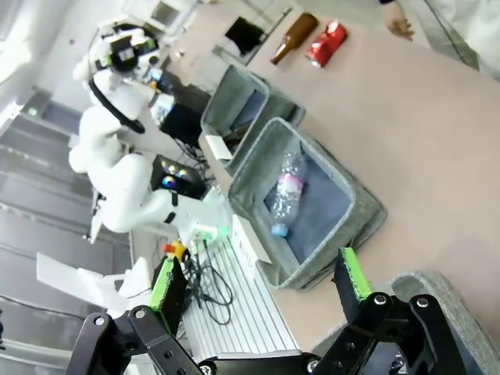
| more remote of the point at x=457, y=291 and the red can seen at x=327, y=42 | red can seen at x=327, y=42 |
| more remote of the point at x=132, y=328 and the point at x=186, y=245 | point at x=186, y=245 |
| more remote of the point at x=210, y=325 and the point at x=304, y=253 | point at x=210, y=325 |
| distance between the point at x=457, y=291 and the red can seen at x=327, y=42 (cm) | 70 |
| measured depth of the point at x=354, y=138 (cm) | 58 |
